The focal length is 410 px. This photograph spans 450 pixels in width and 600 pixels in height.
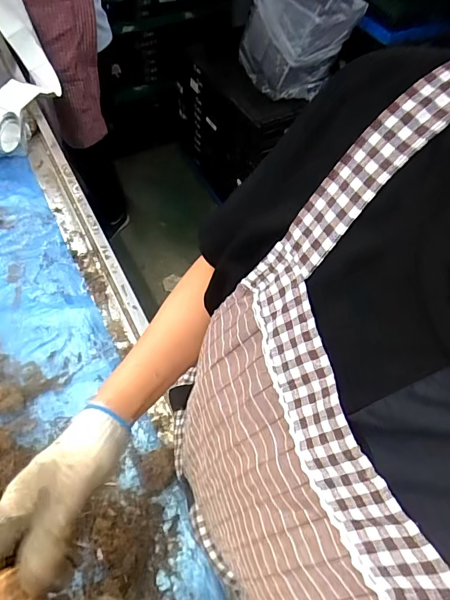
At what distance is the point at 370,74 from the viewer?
237mm

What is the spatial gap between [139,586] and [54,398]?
0.846 ft

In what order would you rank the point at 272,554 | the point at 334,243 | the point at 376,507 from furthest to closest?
the point at 272,554 > the point at 334,243 > the point at 376,507

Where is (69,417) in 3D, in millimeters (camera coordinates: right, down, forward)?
(-215, 161, 570)

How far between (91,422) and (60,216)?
51.0 cm

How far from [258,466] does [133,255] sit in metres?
1.485

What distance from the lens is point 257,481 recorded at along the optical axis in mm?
276

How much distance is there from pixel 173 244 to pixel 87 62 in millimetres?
743

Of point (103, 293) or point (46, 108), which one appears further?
point (46, 108)

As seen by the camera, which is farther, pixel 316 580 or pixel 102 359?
pixel 102 359

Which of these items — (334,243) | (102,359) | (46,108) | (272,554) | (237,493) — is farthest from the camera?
(46,108)

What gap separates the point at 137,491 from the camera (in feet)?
1.755

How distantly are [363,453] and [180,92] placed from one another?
1462 mm

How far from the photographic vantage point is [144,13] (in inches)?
49.78

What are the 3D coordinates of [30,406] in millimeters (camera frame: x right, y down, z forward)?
(-274, 149, 581)

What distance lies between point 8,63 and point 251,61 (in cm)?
66.2

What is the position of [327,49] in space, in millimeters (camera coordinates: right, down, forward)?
(288, -706, 1127)

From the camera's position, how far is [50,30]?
35.42 inches

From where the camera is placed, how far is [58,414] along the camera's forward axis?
1.880 ft

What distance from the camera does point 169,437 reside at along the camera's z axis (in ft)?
1.870

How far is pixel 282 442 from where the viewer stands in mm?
261

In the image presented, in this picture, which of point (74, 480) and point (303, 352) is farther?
point (74, 480)

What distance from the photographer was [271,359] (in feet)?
0.883
